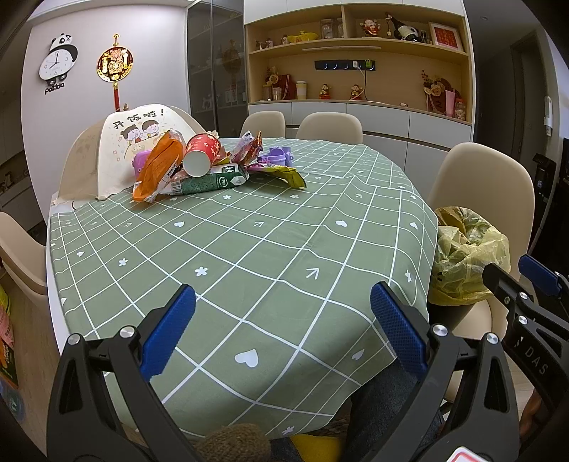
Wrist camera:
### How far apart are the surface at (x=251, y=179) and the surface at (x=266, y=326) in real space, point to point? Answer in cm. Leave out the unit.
32.5

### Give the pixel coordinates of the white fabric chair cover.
(x=117, y=156)

